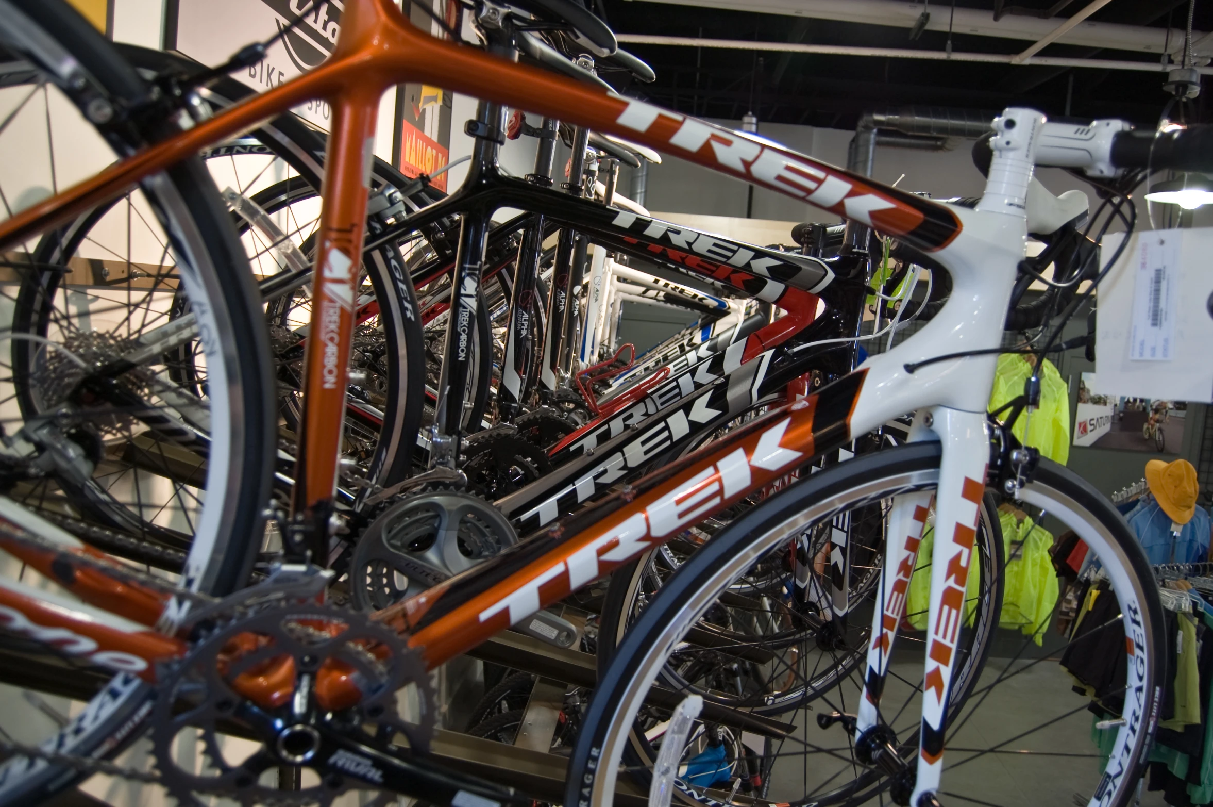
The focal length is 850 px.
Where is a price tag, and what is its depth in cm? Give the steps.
Pixel: (1155, 297)
Endpoints: (1150, 361), (1160, 232)
Size in pixels = √((1160 - 1150)² + (361 - 232)²) = 129 px
Real size ≈ 11.0 cm
Distance from the camera = focal length × real size / size in pixels = 850 × 11.0 / 129 = 72.5 cm
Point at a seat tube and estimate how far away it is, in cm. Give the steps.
Pixel: (334, 319)
Endpoints: (305, 560), (363, 86)
Size in pixels = √((363 - 305)² + (560 - 86)²) = 478 px
Real size ≈ 39.5 cm
Distance from the camera = focal length × real size / size in pixels = 850 × 39.5 / 478 = 70.2 cm
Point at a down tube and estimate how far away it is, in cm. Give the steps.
Pixel: (625, 523)
Endpoints: (410, 640), (865, 374)
Size in pixels = √((865 - 410)² + (640 - 374)²) = 527 px
Real size ≈ 47.5 cm
Distance from the camera = focal length × real size / size in pixels = 850 × 47.5 / 527 = 76.6 cm
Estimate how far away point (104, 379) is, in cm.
84.8
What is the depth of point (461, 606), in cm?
74.9
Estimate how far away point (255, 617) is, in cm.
65.8
